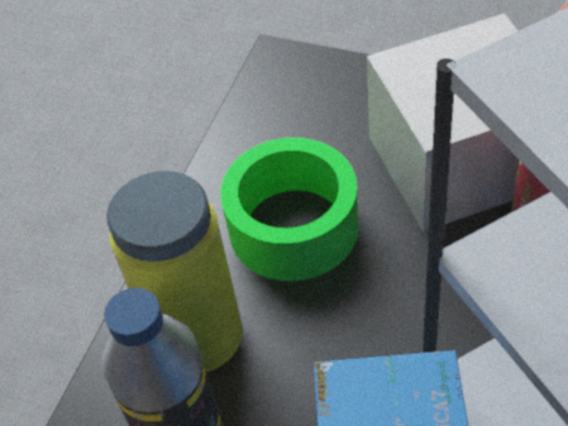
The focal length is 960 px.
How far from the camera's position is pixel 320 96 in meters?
0.844

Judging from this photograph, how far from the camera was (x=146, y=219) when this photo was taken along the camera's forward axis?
1.899 ft

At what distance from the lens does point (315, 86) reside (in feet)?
2.796

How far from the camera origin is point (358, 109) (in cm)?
83.0

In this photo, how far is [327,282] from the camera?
0.721m

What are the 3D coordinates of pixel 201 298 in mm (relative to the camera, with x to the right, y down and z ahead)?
(-52, 55, 612)

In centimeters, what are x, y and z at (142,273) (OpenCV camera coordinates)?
(-8.5, 3.7, 58.3)

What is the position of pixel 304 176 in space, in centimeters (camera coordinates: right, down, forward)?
(1.6, -2.9, 76.5)

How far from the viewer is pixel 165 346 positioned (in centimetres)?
54.0

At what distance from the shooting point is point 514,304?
514 millimetres

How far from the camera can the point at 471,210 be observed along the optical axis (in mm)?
743

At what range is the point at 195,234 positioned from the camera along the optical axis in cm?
57.2
